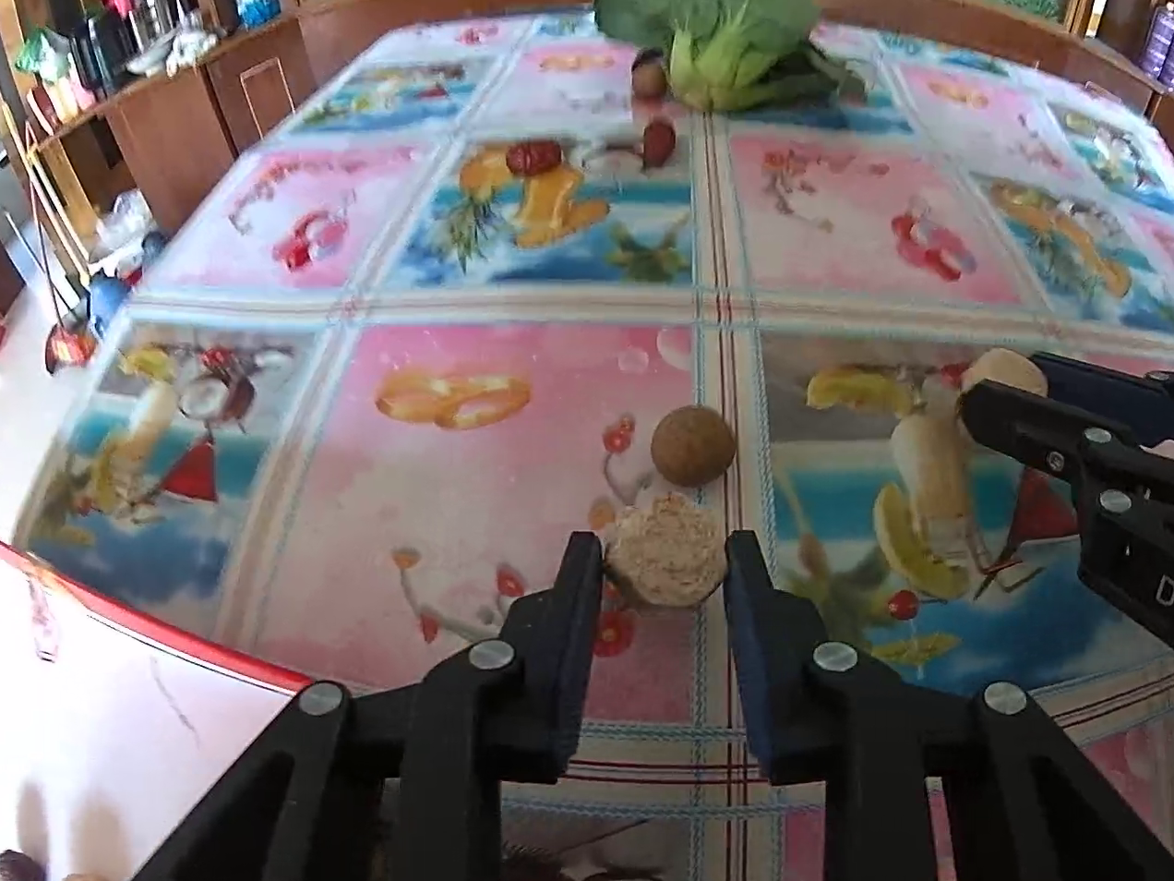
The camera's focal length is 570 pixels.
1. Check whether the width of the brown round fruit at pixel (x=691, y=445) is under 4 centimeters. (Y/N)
Y
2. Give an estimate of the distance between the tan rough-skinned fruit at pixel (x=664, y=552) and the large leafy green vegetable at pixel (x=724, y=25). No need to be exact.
28 centimeters
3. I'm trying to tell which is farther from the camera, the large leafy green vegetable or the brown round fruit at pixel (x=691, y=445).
the large leafy green vegetable
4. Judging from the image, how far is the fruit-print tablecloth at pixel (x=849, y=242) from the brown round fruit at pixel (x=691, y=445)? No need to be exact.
13 centimeters
